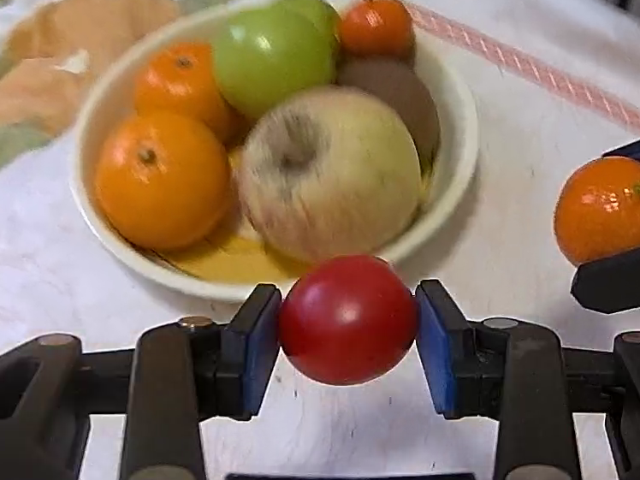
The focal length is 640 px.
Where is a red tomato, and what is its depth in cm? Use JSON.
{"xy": [349, 319], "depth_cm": 14.6}
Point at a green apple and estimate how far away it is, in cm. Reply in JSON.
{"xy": [273, 53], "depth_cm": 27.9}
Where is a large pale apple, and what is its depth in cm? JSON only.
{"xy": [329, 180], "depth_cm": 23.4}
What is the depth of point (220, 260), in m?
0.283
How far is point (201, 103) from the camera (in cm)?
30.3
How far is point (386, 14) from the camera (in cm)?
32.5
